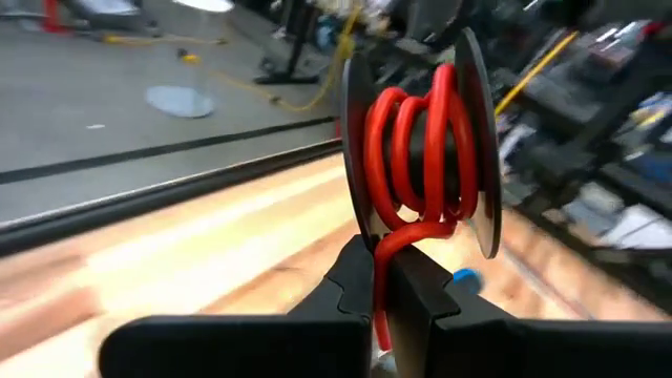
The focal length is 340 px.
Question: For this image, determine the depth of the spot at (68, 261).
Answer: Estimated at 32.2cm.

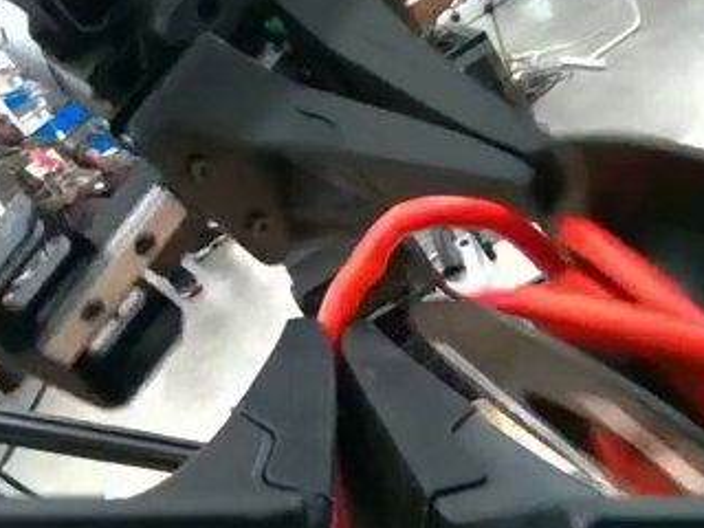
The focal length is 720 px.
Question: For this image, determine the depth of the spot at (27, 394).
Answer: Estimated at 356.7cm.

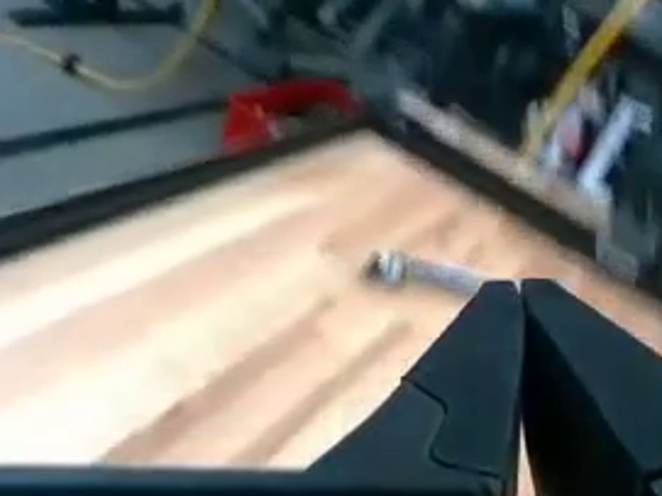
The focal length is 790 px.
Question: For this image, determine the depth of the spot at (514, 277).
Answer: Estimated at 73.1cm.

